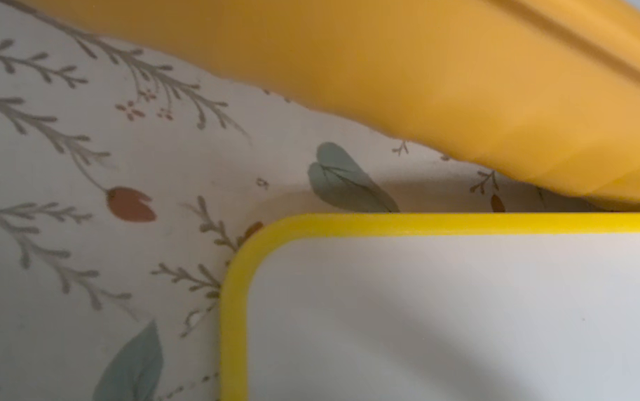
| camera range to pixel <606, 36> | 7.2 centimeters |
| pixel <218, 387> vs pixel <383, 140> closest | pixel <218, 387> |
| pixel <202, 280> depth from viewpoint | 11.8 centimeters |
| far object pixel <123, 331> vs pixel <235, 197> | pixel <235, 197> |
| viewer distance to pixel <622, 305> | 11.5 centimeters |
